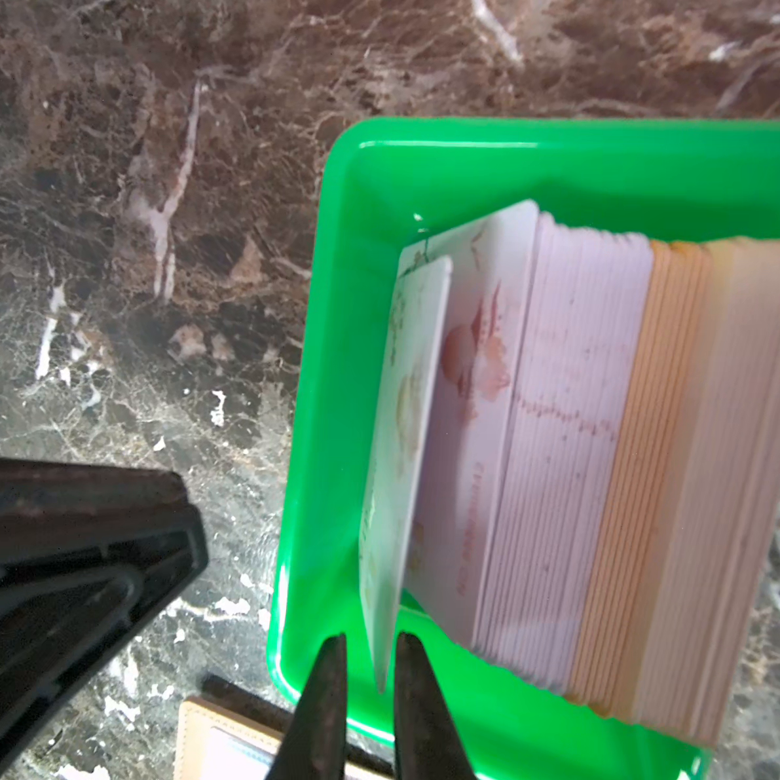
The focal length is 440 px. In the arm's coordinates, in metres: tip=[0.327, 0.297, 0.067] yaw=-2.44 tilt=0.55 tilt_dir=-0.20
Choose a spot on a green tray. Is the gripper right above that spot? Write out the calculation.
Green tray: pixel (666, 178)
Spot straight below the gripper: (417, 568)
Error right in the image: about 0.056 m
Error up in the image: about 0.091 m
Image right, in the arm's axes = (cos(yaw), sin(yaw)) = (cos(-2.44), sin(-2.44)) = (-0.764, -0.645)
Image up, in the arm's axes = (-sin(yaw), cos(yaw)) = (0.645, -0.764)
Move = error right * image right + error up * image up = 0.056 * (-0.764, -0.645) + 0.091 * (0.645, -0.764) = (0.016, -0.106) m
New position = tip + move = (0.327, 0.297) + (0.016, -0.106) = (0.343, 0.191) m
Length of the move = sqrt(0.016^2 + (-0.106)^2) = 0.107 m
Lined up (within 0.02 m)? 0.107 >= 0.02, so no
